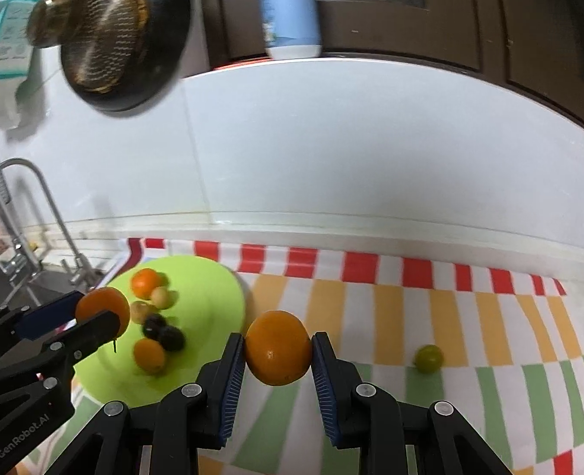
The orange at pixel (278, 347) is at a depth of 10.1 cm.
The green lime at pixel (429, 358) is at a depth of 19.1 cm.
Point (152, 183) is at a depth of 34.1 cm.
